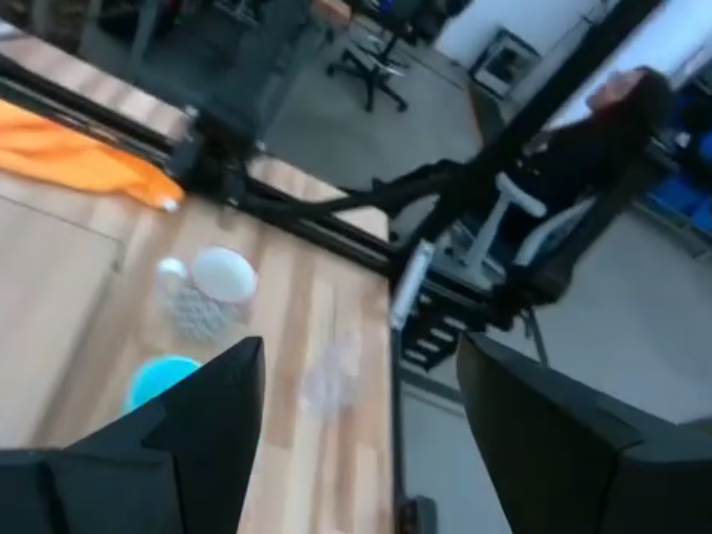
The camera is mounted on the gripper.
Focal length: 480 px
The spot at pixel column 598, row 281 closer than the spot at pixel column 577, row 439?
Answer: No.
Tell me how far into the scene the table at column 295, row 327 sits, measured from the camera. Measure in centimeters. Round it. Number only.
Answer: 69
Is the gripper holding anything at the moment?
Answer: No, nothing
What distance separates the spot at pixel column 144, row 439 from the camera (centimeters)? Round it. Number only.
Answer: 6
Let me know the depth of the spot at pixel column 20, row 245. Measure in centimeters. Round it. Number only.
Answer: 48
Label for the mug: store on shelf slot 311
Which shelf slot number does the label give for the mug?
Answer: The label says the mug goes in shelf slot 311.
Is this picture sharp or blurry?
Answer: Quite blurry
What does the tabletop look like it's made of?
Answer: The tabletop appears to be made of wood.
